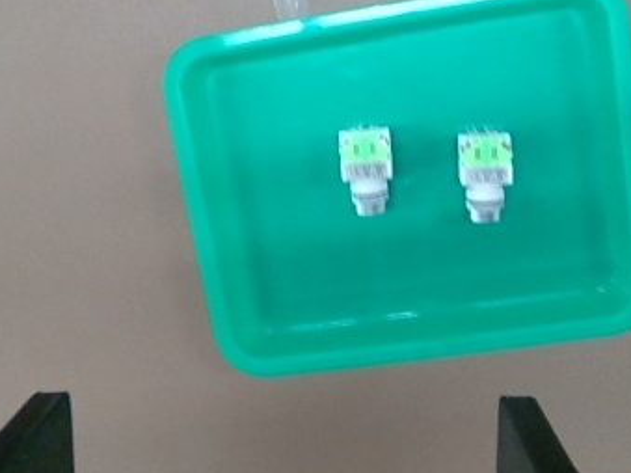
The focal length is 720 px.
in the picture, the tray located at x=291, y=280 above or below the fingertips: Above.
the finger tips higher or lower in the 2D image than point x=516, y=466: Higher.
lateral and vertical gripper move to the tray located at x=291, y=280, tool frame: Left: 2.4 centimeters, then down: 8.5 centimeters.
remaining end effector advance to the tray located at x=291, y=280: 40.0 centimeters.
